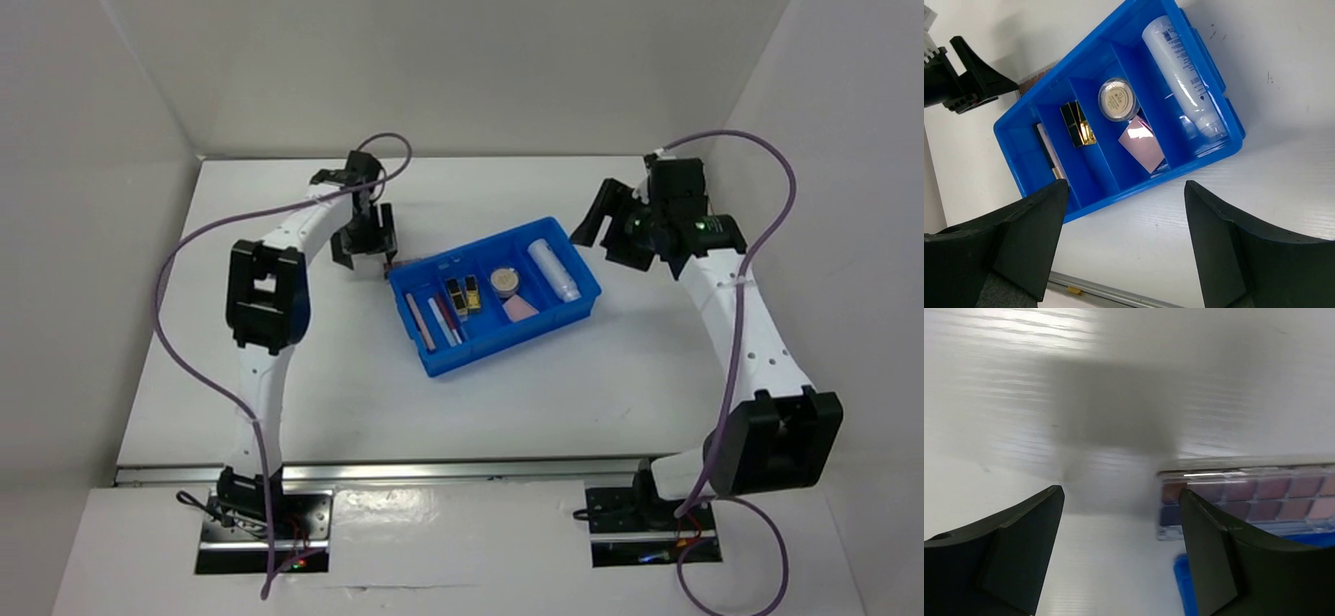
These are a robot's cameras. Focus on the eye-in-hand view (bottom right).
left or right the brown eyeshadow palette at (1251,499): right
